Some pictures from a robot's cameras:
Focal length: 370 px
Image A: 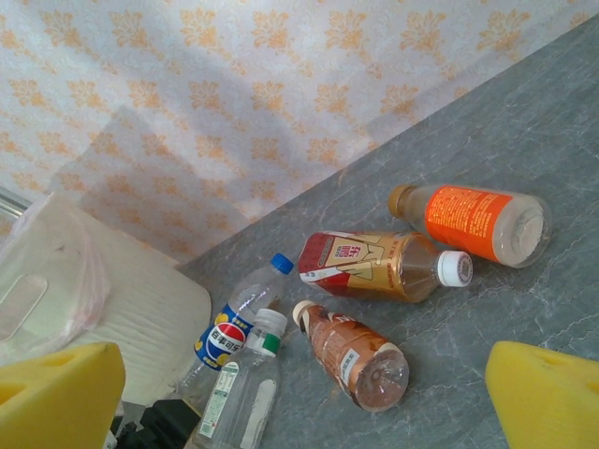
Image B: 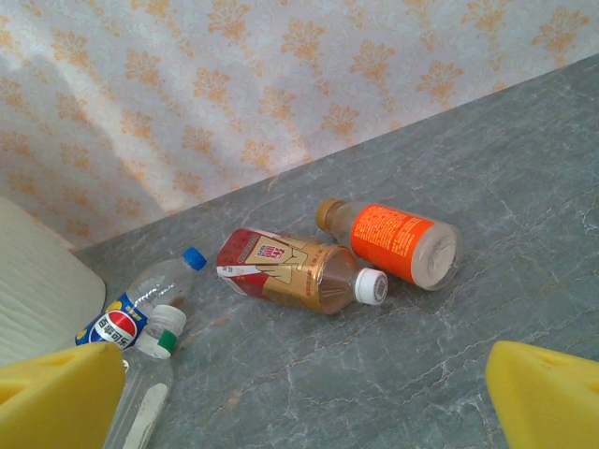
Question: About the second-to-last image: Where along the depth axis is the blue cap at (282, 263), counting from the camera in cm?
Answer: 48.9 centimeters

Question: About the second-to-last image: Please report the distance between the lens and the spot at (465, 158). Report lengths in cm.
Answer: 41.8 centimeters

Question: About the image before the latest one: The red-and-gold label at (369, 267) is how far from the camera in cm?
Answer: 34.3 centimeters

